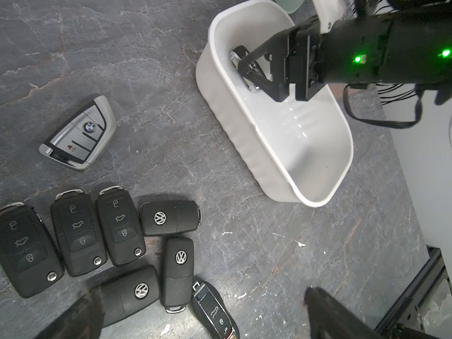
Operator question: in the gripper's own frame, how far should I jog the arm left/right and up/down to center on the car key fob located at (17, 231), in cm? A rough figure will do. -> To line the gripper up with the car key fob located at (17, 231) in its own frame, it should move 14 cm left and 2 cm down.
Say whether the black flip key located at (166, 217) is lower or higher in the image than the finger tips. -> In the image, the black flip key located at (166, 217) appears higher than the finger tips.
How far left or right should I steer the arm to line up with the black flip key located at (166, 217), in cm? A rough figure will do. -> The arm's lateral step to align the jaws with the black flip key located at (166, 217) is 4 cm left.
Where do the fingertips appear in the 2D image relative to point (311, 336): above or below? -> The fingertips appear above point (311, 336) in the 2D image.
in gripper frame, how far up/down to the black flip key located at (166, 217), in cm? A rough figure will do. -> The TCP, moving up or down in the gripper frame to center on the black flip key located at (166, 217), needs to go 5 cm down.
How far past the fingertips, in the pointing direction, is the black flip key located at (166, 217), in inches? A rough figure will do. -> Depth-wise, along the approach, the black flip key located at (166, 217) lies in front of the fingers by 5 in.
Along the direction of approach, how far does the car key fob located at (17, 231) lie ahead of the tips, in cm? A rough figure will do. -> The fingertips would come level with the car key fob located at (17, 231) after a forward move of 7 cm.
